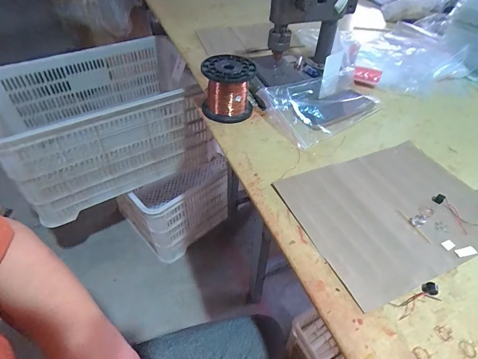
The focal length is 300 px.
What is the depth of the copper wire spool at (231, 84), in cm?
56.4
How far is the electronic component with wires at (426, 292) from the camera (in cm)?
32.5
